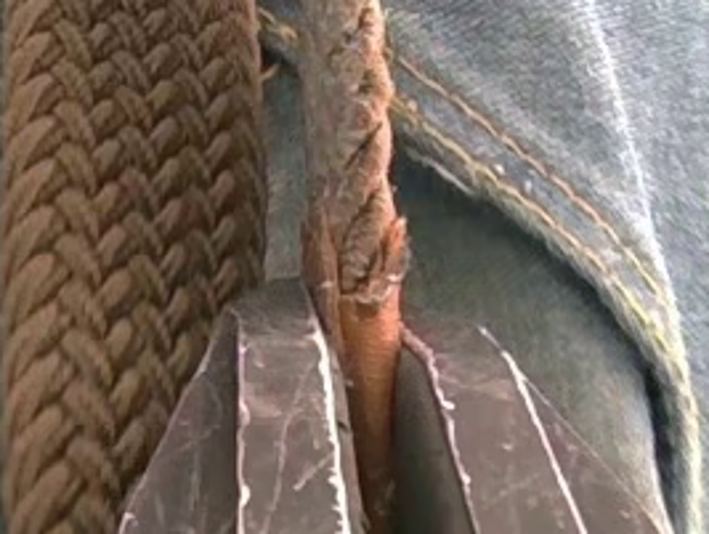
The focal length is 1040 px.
Is the point at (635, 219) nearer than 13 inches to the camera or not?
Answer:
Yes.
How far into the scene is the point at (638, 62), counting from the camera? Use a full sentence.
Answer:
The depth of the point at (638, 62) is 6.0 inches.
Depth-wise, the point at (152, 282) or the point at (691, 14): which comes first? Use a full sentence.
Answer:
From the camera's viewpoint, the closer of the point at (152, 282) and the point at (691, 14) is the point at (152, 282).
The point at (351, 269) and the point at (635, 219): distance? Use a full sentence.
Answer:
The point at (635, 219) lies at a distance from the point at (351, 269) of about 2.3 inches.
Tell me the distance between the camera and the point at (152, 365). Use a full sentence.
Answer:
From the viewpoint of this photo, the point at (152, 365) is 3.6 inches away.
i need the depth for the point at (351, 269)
Use a full sentence.
Answer:
The point at (351, 269) lies at roughly 3.4 inches from the camera.
